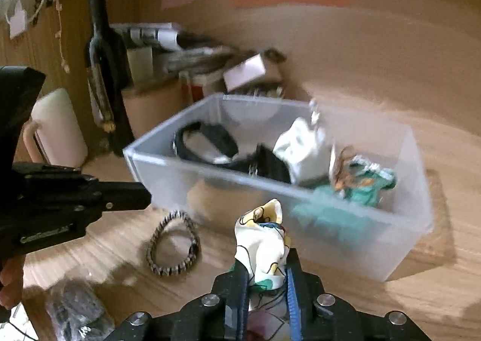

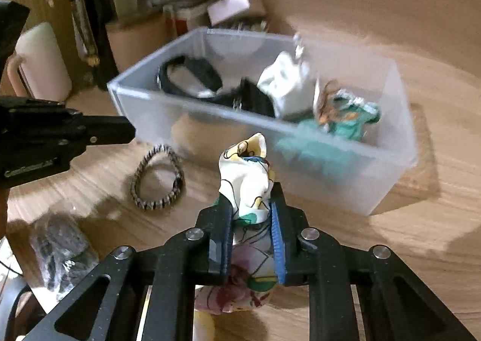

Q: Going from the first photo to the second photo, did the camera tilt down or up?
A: down
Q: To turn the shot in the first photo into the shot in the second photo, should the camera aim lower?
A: yes
